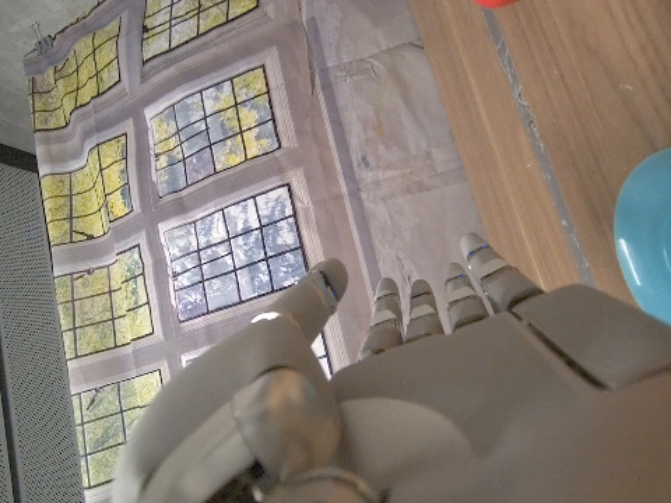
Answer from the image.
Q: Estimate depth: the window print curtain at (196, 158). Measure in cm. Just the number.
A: 60.2
